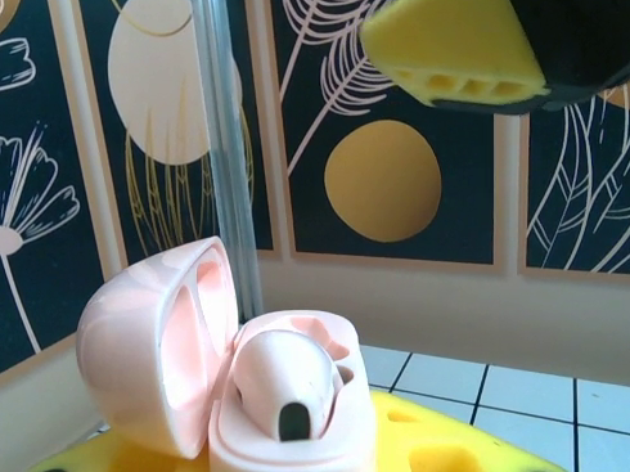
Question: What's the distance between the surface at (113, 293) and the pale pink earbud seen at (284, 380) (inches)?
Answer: 1.0 in

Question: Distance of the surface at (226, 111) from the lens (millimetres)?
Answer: 807 mm

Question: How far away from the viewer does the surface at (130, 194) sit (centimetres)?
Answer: 66.8 cm

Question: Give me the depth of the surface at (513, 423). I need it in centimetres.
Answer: 55.8 cm

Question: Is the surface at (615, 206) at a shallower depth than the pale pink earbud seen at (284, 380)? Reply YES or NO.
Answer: NO

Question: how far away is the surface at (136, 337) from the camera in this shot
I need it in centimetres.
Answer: 6.0 cm

